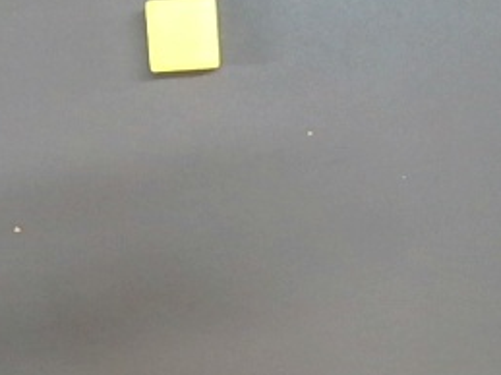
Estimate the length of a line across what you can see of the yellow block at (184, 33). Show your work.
Real size: about 5.0 cm
Edge pixels: (147, 36), (218, 32)
Size in pixels = sqrt((218 - 147)^2 + (36 - 32)^2) = 71 px
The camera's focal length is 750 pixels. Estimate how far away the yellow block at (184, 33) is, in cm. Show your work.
Distance from the camera = focal length * real size / size in pixels = 750 * 5.0 / 71 = 52.8 cm
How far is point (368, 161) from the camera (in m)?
0.585
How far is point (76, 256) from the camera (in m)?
0.611
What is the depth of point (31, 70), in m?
0.576
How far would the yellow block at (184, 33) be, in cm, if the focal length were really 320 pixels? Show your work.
Distance from the camera = focal length * real size / size in pixels = 320 * 5.0 / 71 = 22.5 cm
